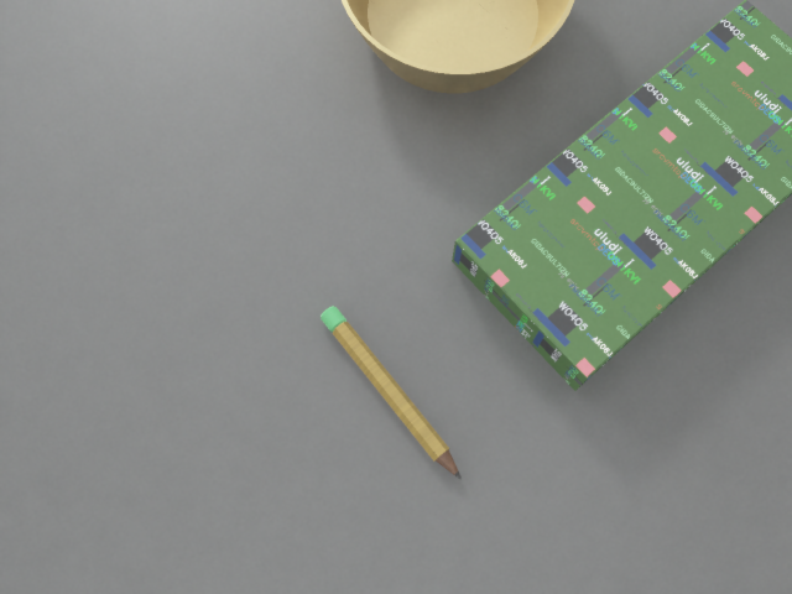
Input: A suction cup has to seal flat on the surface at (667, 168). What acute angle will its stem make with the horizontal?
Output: 90 degrees.
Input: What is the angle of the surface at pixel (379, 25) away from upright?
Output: 90 degrees.
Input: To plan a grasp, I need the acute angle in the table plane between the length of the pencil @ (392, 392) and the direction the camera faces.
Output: 38 degrees.
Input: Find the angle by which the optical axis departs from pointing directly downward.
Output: 18 degrees.
